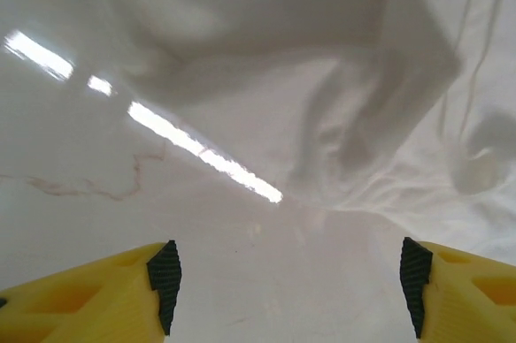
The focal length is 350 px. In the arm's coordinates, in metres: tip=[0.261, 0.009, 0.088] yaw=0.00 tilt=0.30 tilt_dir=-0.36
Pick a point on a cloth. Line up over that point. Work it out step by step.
Cloth: at (372, 95)
Going straight down, the gripper lands at: (244, 131)
Error right in the image: about 0.058 m
Error up in the image: about 0.009 m
Image right, in the arm's axes = (cos(yaw), sin(yaw)) = (cos(0.00), sin(0.00)) = (1.000, 0.000)
Image up, in the arm's axes = (-sin(yaw), cos(yaw)) = (0.000, 1.000)
Move = error right * image right + error up * image up = 0.058 * (1.000, 0.000) + 0.009 * (0.000, 1.000) = (0.058, 0.009) m
Goal = tip + move = (0.261, 0.009) + (0.058, 0.009) = (0.319, 0.018) m
Length of the move = sqrt(0.058^2 + 0.009^2) = 0.059 m
Lined up before moving (within 0.02 m)? 0.059 >= 0.02, so no
